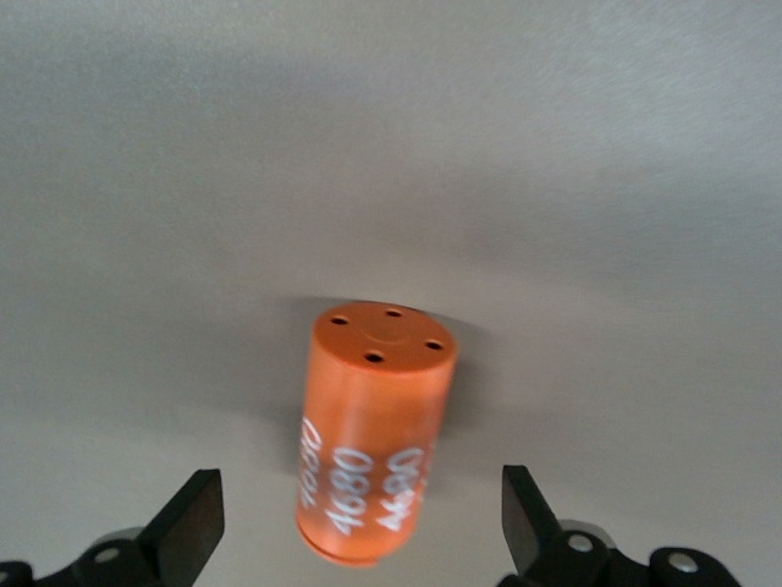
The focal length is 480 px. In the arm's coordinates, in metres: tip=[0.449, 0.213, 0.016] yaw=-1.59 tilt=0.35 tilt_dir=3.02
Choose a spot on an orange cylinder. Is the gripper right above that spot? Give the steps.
Orange cylinder: pixel (381, 357)
Where the gripper would land: (365, 478)
Gap right in the image: about 0.008 m
Gap up in the image: about 0.052 m
Image right, in the arm's axes = (cos(yaw), sin(yaw)) = (cos(-1.59), sin(-1.59)) = (-0.019, -1.000)
Image up, in the arm's axes = (-sin(yaw), cos(yaw)) = (1.000, -0.019)
Move = gap right * image right + gap up * image up = 0.008 * (-0.019, -1.000) + 0.052 * (1.000, -0.019) = (0.052, -0.009) m
Target = tip + move = (0.449, 0.213) + (0.052, -0.009) = (0.501, 0.204) m
Distance to move = sqrt(0.052^2 + (-0.009)^2) = 0.053 m
Lined up (within 0.02 m)? 0.053 >= 0.02, so no
